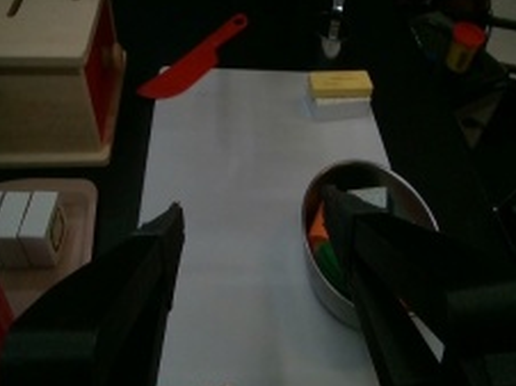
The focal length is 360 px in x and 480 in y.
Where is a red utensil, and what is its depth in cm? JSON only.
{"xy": [192, 62], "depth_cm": 47.1}
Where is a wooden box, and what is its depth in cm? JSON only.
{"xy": [35, 35], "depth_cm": 31.3}
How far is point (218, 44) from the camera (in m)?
0.50
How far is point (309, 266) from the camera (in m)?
0.30
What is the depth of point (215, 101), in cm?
43.6
